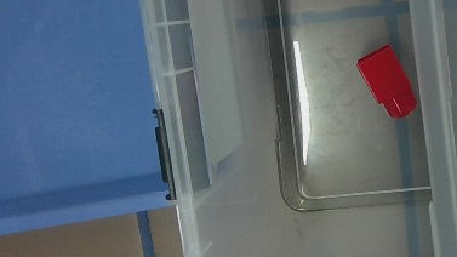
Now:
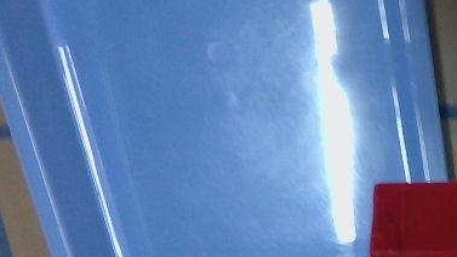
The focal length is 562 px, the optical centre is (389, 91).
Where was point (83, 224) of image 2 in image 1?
out of view
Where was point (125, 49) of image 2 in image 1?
out of view
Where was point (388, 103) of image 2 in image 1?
hidden
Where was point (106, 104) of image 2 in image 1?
out of view
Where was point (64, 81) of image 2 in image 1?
out of view
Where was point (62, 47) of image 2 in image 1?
out of view
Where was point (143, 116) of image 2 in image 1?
out of view
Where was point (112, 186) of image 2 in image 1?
out of view
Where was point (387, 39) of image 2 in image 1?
out of view
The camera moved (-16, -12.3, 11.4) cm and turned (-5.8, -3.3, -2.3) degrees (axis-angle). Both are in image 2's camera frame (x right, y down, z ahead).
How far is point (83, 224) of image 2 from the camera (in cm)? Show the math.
Same point in image 1: out of view, so can't triangulate
Depth ≈ 37.5 cm
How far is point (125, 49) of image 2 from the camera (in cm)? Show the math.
Same point in image 1: out of view, so can't triangulate
Depth ≈ 35.9 cm
